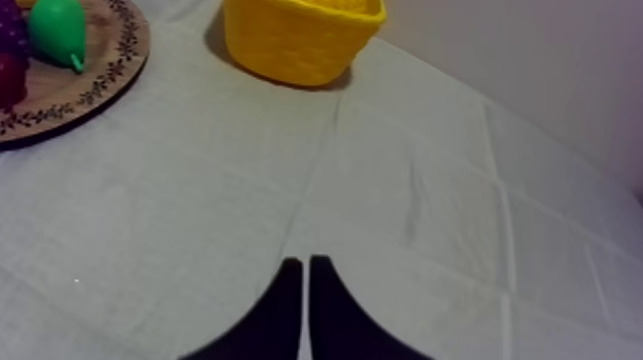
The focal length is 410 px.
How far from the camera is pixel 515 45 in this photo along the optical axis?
0.569 metres

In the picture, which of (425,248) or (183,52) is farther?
(183,52)

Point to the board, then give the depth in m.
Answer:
(53, 108), 0.291 m

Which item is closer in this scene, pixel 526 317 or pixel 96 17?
pixel 526 317

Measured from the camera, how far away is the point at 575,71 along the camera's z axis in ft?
1.848

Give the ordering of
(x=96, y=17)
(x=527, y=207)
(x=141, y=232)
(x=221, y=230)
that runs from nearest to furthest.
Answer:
(x=141, y=232)
(x=221, y=230)
(x=96, y=17)
(x=527, y=207)

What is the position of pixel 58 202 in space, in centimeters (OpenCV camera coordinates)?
(-19.2, 1.7, 25.4)

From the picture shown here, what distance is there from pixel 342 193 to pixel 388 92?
203 mm

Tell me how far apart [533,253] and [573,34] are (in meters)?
0.366

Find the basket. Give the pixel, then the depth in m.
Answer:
(298, 25), 0.369 m

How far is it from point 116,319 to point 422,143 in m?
0.369

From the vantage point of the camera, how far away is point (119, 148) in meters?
0.306

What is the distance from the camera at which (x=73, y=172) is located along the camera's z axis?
0.902 feet

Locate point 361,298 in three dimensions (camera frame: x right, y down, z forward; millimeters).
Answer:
(30, 90, 301)

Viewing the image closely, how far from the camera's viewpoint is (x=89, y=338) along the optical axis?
0.207 meters

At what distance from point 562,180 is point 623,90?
218 millimetres

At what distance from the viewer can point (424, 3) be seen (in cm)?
56.7

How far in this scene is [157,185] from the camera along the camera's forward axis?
0.980 ft

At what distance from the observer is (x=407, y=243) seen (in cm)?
35.5
